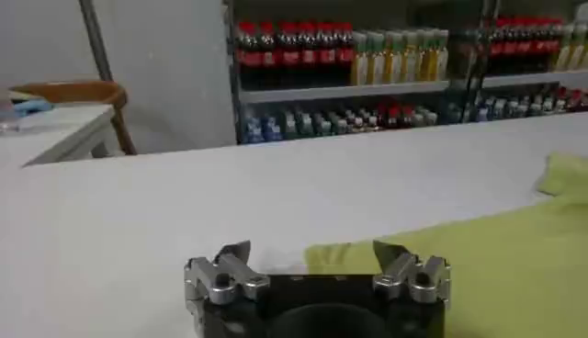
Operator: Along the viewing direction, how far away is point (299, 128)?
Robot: 49.5 in
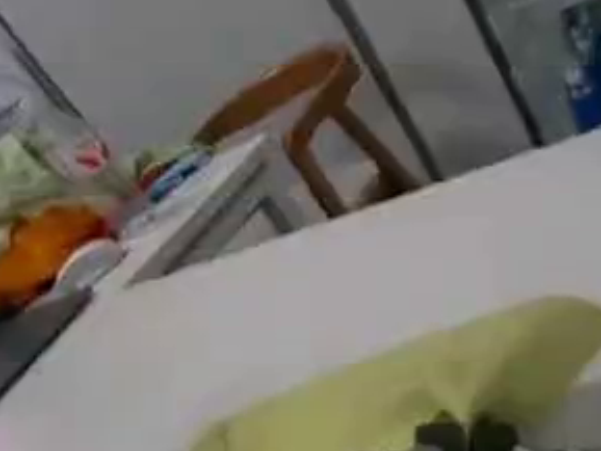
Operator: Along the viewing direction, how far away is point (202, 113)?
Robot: 97.2 in
